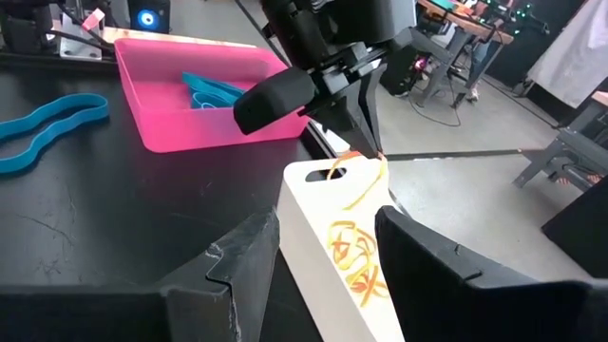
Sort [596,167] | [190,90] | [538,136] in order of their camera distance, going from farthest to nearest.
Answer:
1. [538,136]
2. [596,167]
3. [190,90]

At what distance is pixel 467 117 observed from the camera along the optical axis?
10.674 feet

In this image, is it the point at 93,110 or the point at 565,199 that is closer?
the point at 93,110

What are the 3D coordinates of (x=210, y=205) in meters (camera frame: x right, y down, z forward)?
(-0.102, 0.041, 0.345)

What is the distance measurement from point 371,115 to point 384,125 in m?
2.321

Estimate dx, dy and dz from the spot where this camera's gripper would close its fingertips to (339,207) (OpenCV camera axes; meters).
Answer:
(0.035, 0.028, 0.265)

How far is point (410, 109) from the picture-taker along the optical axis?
2.904 m

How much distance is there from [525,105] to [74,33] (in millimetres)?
5160

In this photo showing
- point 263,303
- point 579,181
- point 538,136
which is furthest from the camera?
point 538,136

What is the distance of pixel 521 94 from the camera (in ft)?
14.116

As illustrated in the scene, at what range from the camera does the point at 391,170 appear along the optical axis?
206.9 centimetres

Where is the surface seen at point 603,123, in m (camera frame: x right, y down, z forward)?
(2.306, -0.350, 2.343)

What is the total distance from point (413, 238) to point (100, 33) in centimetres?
57.8

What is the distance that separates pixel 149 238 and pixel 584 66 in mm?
4956

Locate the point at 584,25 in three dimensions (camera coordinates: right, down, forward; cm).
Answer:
(330.1, -167.7, 358.5)

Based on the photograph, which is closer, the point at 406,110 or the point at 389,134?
the point at 389,134

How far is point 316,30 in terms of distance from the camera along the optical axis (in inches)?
9.30

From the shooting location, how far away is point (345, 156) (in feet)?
1.154

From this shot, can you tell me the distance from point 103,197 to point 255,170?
0.173 metres

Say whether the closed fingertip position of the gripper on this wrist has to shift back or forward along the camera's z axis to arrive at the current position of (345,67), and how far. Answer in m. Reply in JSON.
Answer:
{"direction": "forward", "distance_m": 0.147}

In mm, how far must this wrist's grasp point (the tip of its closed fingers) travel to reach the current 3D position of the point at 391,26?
164

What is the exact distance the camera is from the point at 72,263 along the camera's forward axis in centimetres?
25.6

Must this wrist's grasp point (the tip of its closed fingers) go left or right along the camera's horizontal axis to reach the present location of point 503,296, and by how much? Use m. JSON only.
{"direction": "right", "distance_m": 0.022}

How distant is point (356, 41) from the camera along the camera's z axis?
229 millimetres

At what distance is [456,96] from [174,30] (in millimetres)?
2847

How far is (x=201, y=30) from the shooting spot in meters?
2.781

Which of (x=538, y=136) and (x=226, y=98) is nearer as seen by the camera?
(x=226, y=98)
